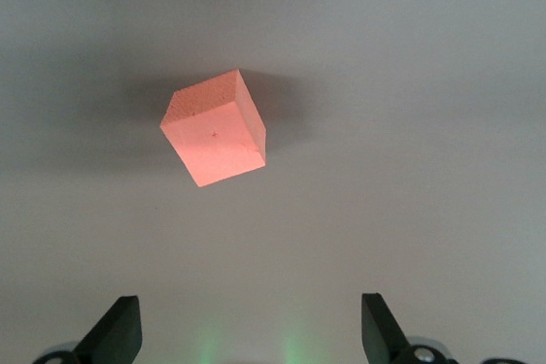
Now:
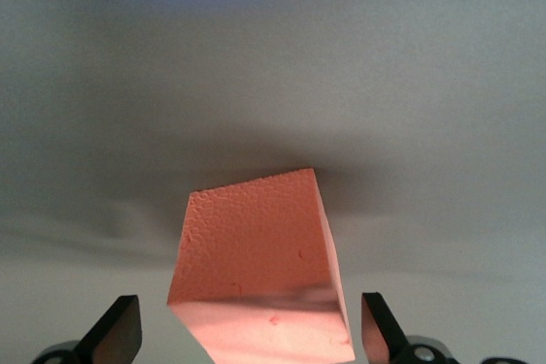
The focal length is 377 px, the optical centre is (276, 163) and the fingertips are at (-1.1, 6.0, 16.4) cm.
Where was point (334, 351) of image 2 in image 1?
[252, 158]
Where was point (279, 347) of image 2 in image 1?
[222, 157]
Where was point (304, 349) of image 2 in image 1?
[235, 158]
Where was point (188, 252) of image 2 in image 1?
[171, 109]
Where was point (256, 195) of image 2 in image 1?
[207, 84]
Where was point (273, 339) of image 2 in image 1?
[217, 151]
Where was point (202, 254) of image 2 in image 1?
[177, 108]
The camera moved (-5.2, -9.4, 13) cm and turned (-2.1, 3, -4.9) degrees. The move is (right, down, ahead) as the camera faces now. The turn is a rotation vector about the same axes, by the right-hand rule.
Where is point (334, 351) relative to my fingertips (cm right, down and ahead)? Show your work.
Match in image 1: (252, 158)
Lens distortion: small
Corrected for the turn = (252, 158) rotated by (2.1, -3, 4.9) degrees = (233, 141)
Disparity in y = 141 − 351 = -210 px
Pixels from centre = 141 − 163 = -22 px
Depth = (focal length × move down − pixels from centre × move ahead) / disparity = (377 × (-9.4) − (-22) × 13) / (-210) = (-3543.8 − (-286)) / (-210) = -3257.8 / (-210) = 15.5 cm
Right of the camera = (x − centre x) × depth / focal length = (334 − 276) × 15.5 / 377 = 2.4 cm
Down from the camera = (y − centre y) × depth / focal length = (351 − 163) × 15.5 / 377 = 7.7 cm
From the fingertips = (right, down, depth) − fingertips = (2.4, 7.7, 15.5) − (-1.1, 6.0, 16.4) = (3.5, 1.7, -0.9) cm
If I closed now, would that point be between the fingertips? maybe
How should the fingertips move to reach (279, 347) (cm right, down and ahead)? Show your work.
Match in image 1: (222, 157)
Lens distortion: small
Corrected for the turn = (222, 157) rotated by (2.1, -3, 4.9) degrees = (203, 138)
Disparity in y = 138 − 347 = -209 px
Pixels from centre = 138 − 163 = -25 px
Depth = (focal length × move down − pixels from centre × move ahead) / disparity = (377 × (-9.4) − (-25) × 13) / (-209) = (-3543.8 − (-325)) / (-209) = -3218.8 / (-209) = 15.4 cm
Right of the camera = (x − centre x) × depth / focal length = (279 − 276) × 15.4 / 377 = 0.1 cm
Down from the camera = (y − centre y) × depth / focal length = (347 − 163) × 15.4 / 377 = 7.5 cm
From the fingertips = (right, down, depth) − fingertips = (0.1, 7.5, 15.4) − (-1.1, 6.0, 16.4) = (1.2, 1.5, -1.0) cm
If I closed now, would that point be between the fingertips? maybe
